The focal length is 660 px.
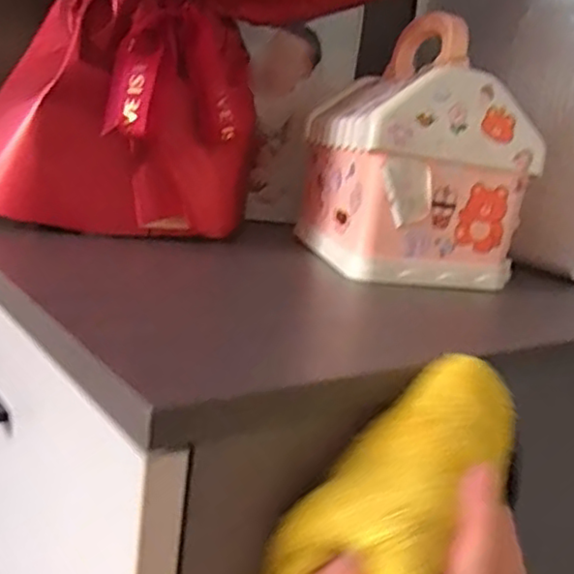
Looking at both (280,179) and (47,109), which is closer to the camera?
(47,109)

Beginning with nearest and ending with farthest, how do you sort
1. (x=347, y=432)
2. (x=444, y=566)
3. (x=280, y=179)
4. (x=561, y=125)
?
(x=444, y=566)
(x=347, y=432)
(x=561, y=125)
(x=280, y=179)

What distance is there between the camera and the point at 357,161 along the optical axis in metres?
0.493

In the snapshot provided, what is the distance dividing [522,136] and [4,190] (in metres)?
0.389

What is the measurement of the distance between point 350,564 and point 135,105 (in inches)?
13.43

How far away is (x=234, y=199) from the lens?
1.896ft

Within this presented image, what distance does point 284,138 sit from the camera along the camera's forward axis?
686 mm

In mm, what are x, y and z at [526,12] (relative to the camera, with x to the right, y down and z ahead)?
(225, -259, 625)

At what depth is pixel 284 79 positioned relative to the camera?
67.1 centimetres

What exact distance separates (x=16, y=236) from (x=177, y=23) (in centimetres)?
19.6

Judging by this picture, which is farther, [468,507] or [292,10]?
[292,10]

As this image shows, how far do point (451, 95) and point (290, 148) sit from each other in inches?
9.90

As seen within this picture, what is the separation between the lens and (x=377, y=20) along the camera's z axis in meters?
0.793

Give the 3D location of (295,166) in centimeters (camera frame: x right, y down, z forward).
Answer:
(0.9, -12.6, 69.8)

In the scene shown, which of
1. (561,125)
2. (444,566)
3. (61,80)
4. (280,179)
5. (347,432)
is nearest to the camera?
(444,566)

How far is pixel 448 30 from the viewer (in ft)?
1.623

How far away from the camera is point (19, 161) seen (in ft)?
1.627

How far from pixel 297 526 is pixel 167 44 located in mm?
352

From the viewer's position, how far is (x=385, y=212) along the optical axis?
1.547ft

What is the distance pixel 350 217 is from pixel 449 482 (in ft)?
0.883

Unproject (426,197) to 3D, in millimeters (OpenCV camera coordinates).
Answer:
(101, -64, 479)

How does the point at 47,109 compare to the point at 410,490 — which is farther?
the point at 47,109

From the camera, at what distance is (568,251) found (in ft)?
1.921
